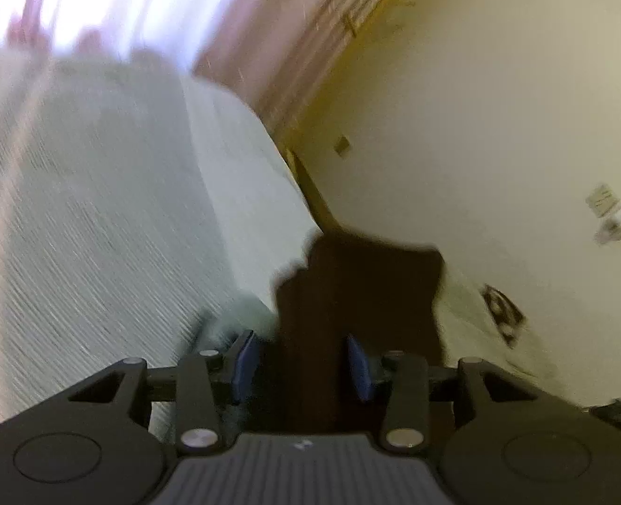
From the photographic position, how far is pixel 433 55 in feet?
4.21

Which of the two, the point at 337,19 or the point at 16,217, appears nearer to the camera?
the point at 16,217

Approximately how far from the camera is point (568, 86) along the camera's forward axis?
889 millimetres

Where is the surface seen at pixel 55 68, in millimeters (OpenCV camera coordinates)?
(-537, -395, 515)

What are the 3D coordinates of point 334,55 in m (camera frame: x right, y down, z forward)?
(0.109, -0.897, 1.416)

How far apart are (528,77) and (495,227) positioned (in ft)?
1.97

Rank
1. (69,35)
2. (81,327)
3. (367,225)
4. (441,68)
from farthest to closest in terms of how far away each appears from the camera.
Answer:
(367,225) → (441,68) → (69,35) → (81,327)

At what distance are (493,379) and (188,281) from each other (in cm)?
42.4

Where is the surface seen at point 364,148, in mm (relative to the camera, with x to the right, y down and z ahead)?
(251, -487, 1584)

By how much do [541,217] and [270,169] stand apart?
36.89 inches

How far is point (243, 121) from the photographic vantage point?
748mm

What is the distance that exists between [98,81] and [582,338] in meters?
1.53

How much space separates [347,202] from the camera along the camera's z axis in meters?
1.66

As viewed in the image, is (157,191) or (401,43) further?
(401,43)

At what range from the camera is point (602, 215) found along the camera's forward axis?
0.85 m

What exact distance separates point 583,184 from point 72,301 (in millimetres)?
1345

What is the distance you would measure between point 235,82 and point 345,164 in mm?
656

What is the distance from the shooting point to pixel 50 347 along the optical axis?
293 millimetres

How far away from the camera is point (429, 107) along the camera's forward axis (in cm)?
132.5

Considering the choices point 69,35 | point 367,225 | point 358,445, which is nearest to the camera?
point 358,445

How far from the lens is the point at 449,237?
1.29 m

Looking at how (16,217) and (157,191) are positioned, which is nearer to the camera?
(16,217)

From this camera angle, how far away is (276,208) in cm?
62.9
